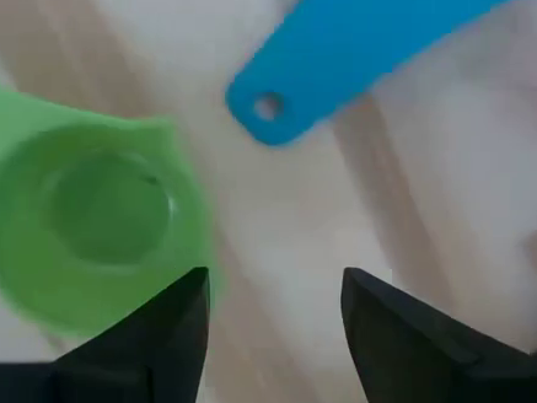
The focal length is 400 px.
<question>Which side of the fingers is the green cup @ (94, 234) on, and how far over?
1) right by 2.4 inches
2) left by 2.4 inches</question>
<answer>2)</answer>
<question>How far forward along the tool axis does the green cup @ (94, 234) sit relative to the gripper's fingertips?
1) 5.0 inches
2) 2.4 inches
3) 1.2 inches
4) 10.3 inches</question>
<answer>3)</answer>
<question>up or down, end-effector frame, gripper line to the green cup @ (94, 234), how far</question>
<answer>Up by 0.1 inches</answer>
